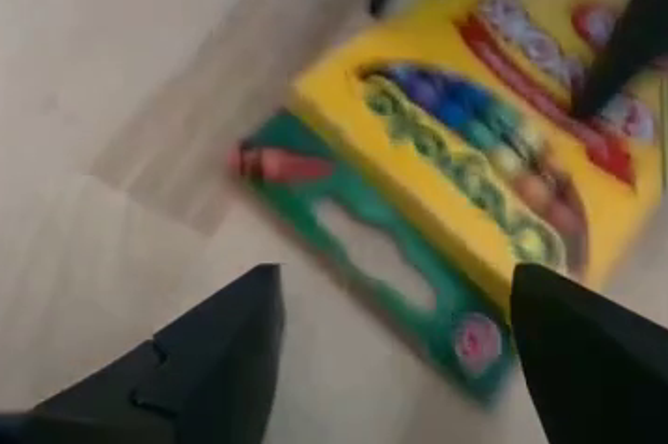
Should the hand be moved left or right to match up with the yellow-and-green crayon box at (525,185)? Answer in a sentence.
I'd say right.
Depth to the yellow-and-green crayon box, please. Answer in a sentence.
I'd estimate 13.3 cm.
In the end effector frame, what up/down move lines me up with the yellow-and-green crayon box? Answer in a sentence.
Jog 0.9 cm up.
